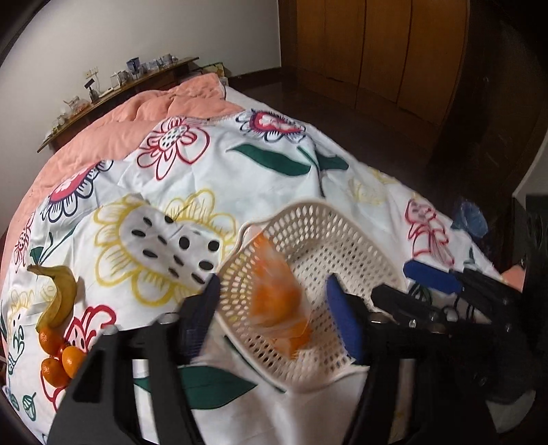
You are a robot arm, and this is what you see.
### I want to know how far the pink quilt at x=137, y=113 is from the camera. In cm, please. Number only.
70.8

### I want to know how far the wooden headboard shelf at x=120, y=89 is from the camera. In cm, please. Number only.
138.6

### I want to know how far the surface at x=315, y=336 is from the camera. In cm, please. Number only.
22.4

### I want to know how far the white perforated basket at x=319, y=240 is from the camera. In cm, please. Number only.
25.9

